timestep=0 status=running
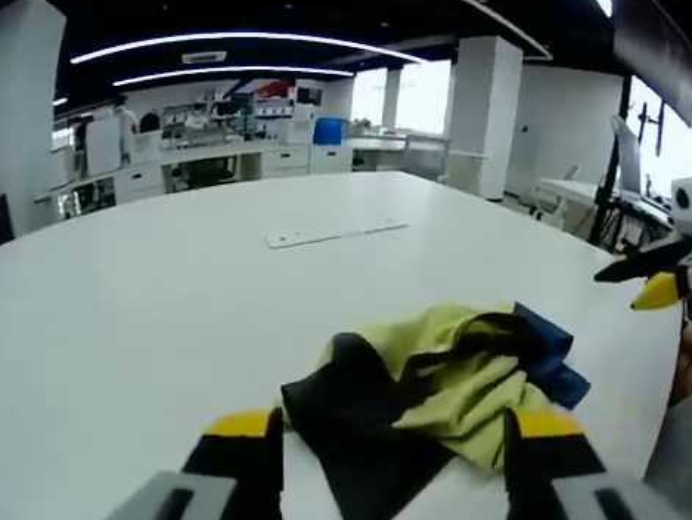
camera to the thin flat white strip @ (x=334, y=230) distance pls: 23.8 inches
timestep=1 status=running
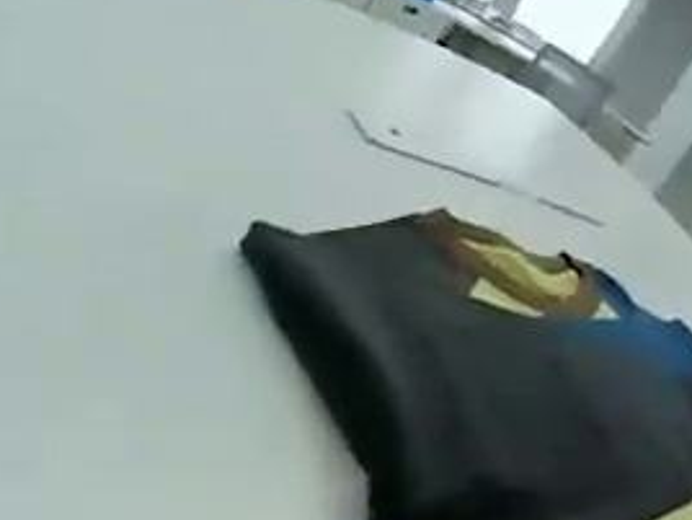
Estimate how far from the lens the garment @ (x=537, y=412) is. 7.7 inches
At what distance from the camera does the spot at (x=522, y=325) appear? 9.8 inches
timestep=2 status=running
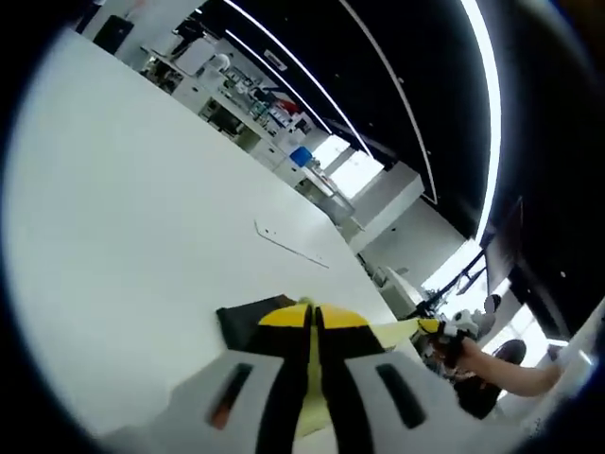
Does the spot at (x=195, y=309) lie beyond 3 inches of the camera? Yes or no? yes
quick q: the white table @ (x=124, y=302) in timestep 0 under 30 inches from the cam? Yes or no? yes
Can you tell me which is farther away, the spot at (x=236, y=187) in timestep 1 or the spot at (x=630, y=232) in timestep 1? the spot at (x=630, y=232) in timestep 1
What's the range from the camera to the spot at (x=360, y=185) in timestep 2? 221.1 inches
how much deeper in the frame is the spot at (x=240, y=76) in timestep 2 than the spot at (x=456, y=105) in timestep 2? 98.9 inches
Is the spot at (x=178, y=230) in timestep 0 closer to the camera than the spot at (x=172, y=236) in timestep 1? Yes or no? no
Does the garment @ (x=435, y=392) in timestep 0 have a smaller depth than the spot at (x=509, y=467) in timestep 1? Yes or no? no
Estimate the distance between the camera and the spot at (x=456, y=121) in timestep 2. 83.2 inches
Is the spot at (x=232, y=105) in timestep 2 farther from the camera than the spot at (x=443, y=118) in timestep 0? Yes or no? no
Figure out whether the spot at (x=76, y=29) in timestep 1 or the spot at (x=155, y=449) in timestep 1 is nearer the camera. the spot at (x=155, y=449) in timestep 1
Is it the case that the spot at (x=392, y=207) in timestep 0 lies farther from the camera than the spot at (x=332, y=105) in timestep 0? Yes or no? no
